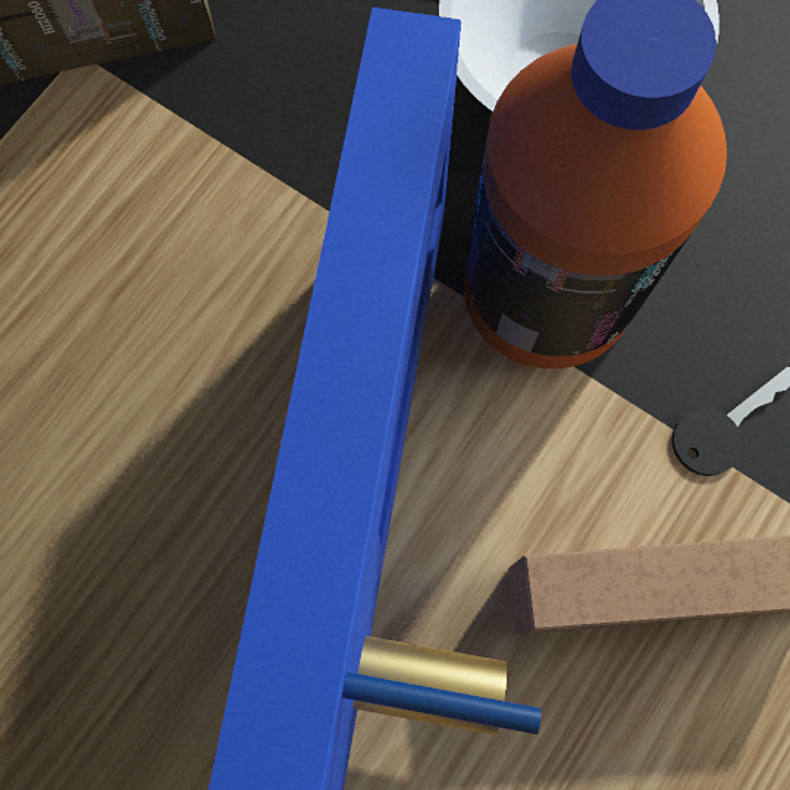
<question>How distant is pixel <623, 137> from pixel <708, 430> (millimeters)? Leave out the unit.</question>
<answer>143</answer>
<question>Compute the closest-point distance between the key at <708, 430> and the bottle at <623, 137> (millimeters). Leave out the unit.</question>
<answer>36</answer>
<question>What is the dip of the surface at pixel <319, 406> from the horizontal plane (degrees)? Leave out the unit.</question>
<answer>0</answer>
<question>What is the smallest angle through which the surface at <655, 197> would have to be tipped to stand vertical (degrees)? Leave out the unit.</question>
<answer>34</answer>
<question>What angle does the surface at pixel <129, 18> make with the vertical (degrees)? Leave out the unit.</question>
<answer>0</answer>
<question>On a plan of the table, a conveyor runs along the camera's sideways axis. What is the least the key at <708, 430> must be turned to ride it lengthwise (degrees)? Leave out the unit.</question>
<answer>47</answer>
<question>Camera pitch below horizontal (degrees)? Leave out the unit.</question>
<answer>74</answer>
